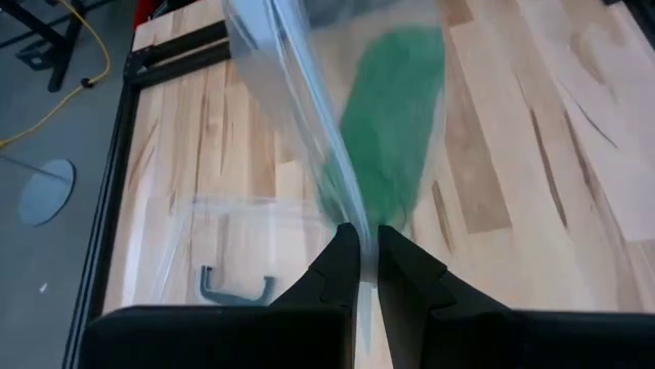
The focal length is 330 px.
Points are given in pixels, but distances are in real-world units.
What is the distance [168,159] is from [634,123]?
1.985 feet

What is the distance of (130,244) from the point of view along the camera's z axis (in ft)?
1.620

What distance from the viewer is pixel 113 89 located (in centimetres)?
215.9

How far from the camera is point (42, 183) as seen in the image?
79.86 inches

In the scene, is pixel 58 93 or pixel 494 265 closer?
pixel 494 265

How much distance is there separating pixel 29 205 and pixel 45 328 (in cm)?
81.6

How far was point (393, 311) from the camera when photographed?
8.0cm

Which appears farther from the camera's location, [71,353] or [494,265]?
[71,353]

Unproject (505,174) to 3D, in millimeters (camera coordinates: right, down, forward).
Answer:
(190, -14, 360)

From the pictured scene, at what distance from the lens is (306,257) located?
0.398 metres

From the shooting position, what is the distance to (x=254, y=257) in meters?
0.420

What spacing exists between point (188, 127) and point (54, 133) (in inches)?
91.68

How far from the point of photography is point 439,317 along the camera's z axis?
0.055m

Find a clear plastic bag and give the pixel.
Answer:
(307, 113)

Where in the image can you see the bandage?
(390, 122)

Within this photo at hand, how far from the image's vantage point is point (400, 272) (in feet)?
0.242

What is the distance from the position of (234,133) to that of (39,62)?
10.032 feet

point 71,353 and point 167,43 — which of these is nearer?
point 71,353

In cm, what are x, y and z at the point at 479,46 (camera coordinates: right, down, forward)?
(19.3, -18.2, 42.5)
